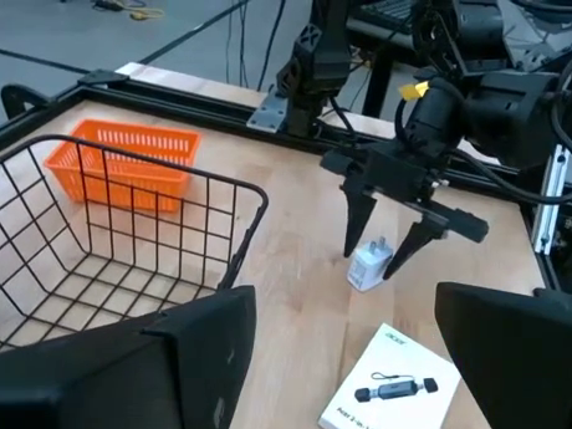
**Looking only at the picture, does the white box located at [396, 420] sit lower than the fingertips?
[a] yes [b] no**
a

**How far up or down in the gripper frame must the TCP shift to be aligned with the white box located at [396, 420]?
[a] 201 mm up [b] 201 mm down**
b

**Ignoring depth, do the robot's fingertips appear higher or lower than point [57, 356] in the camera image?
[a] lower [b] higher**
b

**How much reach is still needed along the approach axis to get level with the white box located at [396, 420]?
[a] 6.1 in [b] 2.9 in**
a

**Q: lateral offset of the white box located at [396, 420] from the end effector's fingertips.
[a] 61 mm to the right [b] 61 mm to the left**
a

